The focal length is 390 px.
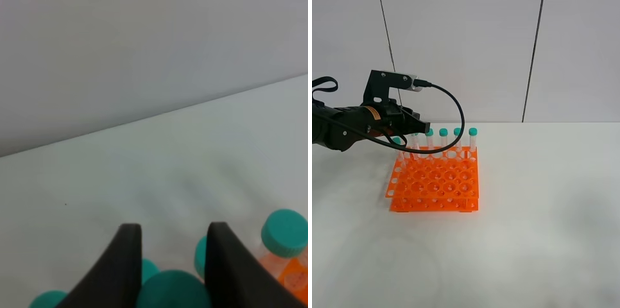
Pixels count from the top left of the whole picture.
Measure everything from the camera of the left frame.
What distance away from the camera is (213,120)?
378mm

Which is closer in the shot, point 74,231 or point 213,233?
point 213,233

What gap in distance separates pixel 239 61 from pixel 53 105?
18.9 cm

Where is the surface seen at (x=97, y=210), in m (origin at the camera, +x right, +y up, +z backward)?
(-0.045, -0.045, -0.313)

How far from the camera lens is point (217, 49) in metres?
0.373

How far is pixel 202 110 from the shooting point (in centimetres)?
38.7

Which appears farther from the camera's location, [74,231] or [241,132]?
[241,132]

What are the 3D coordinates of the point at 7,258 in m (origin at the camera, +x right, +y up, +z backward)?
(-0.106, -0.076, -0.286)

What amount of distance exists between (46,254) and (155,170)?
0.111m

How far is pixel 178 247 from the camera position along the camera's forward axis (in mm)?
292

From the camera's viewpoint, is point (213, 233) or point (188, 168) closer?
point (213, 233)

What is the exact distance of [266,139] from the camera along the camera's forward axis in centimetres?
36.2

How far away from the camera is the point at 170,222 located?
306 millimetres

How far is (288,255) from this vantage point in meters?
0.174

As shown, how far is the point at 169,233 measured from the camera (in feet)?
0.983

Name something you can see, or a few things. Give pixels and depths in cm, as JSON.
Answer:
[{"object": "test tube", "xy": [170, 290], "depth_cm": 9.9}]

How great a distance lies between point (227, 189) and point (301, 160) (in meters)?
0.076
